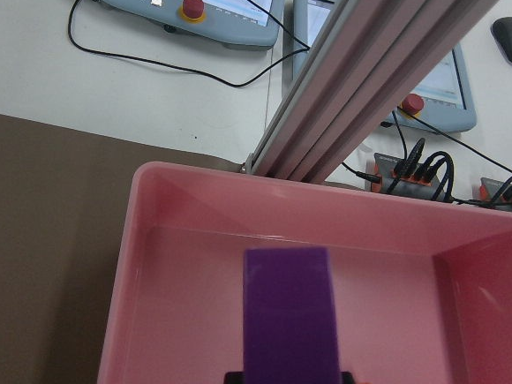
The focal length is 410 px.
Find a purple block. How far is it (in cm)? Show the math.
Position in the image: (289, 315)
Edges: (244, 316), (335, 316)
Size in the image = 335 − 244 = 91 px
Actual size ≈ 3.0 cm
Distance = focal length × actual size ÷ size in the image = 410 × 3.0 ÷ 91 = 13.5 cm
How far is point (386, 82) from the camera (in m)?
0.245
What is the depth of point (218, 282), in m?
0.347
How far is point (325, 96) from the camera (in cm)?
26.0
